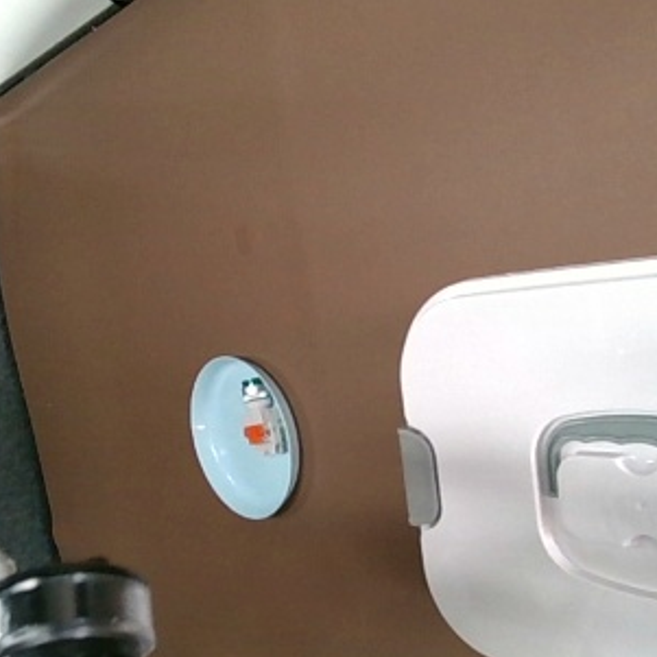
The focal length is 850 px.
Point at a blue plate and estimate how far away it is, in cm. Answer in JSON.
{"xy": [243, 417], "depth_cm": 92.4}
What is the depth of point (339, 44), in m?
0.724
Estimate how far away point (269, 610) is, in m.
1.000
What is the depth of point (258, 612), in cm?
101.9
